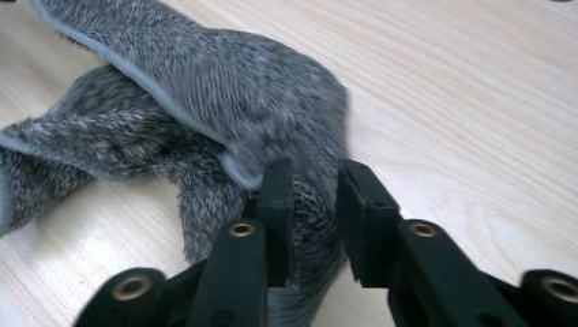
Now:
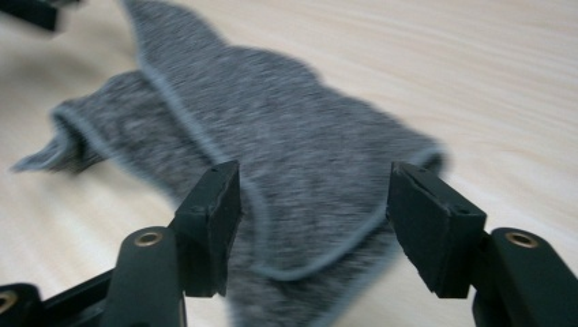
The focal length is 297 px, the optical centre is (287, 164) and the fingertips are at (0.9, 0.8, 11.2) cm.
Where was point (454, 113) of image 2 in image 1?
[451, 163]
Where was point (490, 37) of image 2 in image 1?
[497, 68]
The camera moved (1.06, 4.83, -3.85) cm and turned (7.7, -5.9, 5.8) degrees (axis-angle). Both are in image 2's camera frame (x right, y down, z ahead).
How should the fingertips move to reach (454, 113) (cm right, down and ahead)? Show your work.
Match in image 1: (451, 163)
Lens distortion: small
Corrected for the turn = (451, 163) rotated by (-7.7, 5.9, -5.8) degrees = (495, 185)
Shift in y = 185 - 113 = 72 px
Pixels from centre = 185 - 164 = 21 px
Depth = (focal length × move down - pixels from centre × move ahead) / shift = (297 × 4.83 - 21 × (-3.85)) / 72 = (1434.51 - (-80.85)) / 72 = 1515.36 / 72 = 21.0 cm
Right of the camera = (x - centre x) × depth / focal length = (454 - 287) × 21.0 / 297 = 11.8 cm
Down from the camera = (y - centre y) × depth / focal length = (113 - 164) × 21.0 / 297 = -3.6 cm
From the fingertips = (right, down, depth) - fingertips = (11.8, -3.6, 21.0) - (0.9, 0.8, 11.2) = (10.9, -4.4, 9.8) cm
Between the fingers? no
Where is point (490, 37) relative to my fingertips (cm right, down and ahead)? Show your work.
Match in image 1: (497, 68)
Lens distortion: small
Corrected for the turn = (497, 68) rotated by (-7.7, 5.9, -5.8) degrees = (527, 82)
Shift in y = 82 - 37 = 45 px
Pixels from centre = 82 - 164 = -82 px
Depth = (focal length × move down - pixels from centre × move ahead) / shift = (297 × 4.83 - (-82) × (-3.85)) / 45 = (1434.51 - 315.7) / 45 = 1118.81 / 45 = 24.9 cm
Right of the camera ≈ 17.1 cm
Down from the camera ≈ -10.8 cm
From the fingertips = (right, down, depth) - fingertips = (17.1, -10.8, 24.9) - (0.9, 0.8, 11.2) = (16.2, -11.6, 13.7) cm
Between the fingers? no
